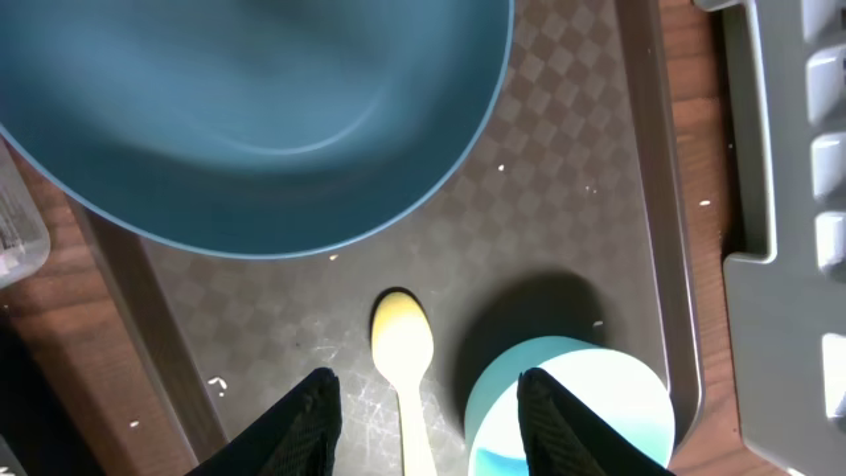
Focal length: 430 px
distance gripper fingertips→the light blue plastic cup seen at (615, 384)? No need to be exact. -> roughly 20 cm
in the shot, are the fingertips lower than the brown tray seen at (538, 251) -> yes
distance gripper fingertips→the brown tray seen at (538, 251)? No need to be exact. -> roughly 17 cm
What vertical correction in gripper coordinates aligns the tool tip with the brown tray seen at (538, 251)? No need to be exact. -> 5 cm down
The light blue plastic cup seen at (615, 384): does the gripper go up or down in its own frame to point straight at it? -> down
